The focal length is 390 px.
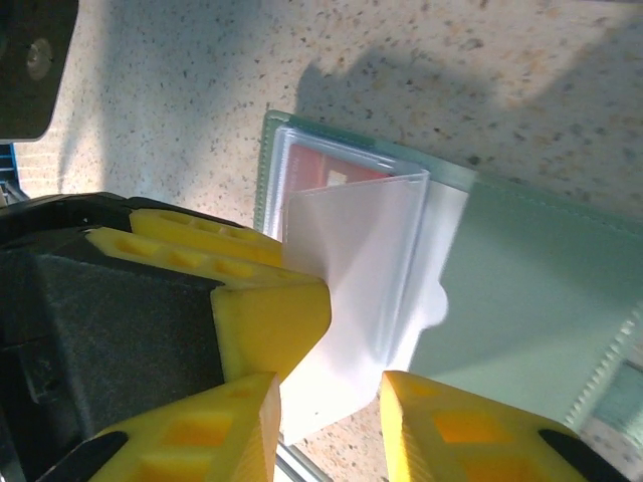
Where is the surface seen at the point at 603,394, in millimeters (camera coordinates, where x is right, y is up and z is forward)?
(85, -45, 118)

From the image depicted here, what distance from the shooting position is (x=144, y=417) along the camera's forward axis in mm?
68

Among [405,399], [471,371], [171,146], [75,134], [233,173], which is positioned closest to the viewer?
[405,399]

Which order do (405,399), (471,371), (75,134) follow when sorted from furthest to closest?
1. (75,134)
2. (471,371)
3. (405,399)

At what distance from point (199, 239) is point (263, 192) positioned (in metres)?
0.09

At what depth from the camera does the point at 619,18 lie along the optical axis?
102 mm

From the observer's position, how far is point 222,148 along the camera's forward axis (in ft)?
0.72

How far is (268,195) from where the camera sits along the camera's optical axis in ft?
0.67

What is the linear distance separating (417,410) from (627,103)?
3.93 inches

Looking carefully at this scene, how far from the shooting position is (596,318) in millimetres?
115

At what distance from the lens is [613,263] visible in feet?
0.36

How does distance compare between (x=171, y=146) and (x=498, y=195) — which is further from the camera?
(x=171, y=146)

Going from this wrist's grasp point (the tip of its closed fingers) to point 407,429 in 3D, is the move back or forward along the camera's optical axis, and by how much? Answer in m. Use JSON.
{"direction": "back", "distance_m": 0.028}

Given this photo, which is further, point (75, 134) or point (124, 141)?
point (75, 134)

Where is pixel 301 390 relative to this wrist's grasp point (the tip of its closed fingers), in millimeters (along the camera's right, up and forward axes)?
(-8, -13, 37)

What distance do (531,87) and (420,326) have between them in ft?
0.30

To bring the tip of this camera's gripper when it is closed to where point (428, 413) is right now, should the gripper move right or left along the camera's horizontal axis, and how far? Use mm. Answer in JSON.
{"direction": "right", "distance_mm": 17}

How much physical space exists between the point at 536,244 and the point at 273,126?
12.8 cm

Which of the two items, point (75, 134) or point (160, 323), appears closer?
point (160, 323)

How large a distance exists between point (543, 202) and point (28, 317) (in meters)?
0.14

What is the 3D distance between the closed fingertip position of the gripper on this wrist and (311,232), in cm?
4.2

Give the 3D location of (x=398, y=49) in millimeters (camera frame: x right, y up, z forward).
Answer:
(27, 71, 142)

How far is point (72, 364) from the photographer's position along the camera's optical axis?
8.3 cm

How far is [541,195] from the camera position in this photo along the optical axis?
0.389ft

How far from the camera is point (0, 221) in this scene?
0.09m

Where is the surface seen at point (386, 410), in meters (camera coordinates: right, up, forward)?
(0.014, -0.035, 0.084)
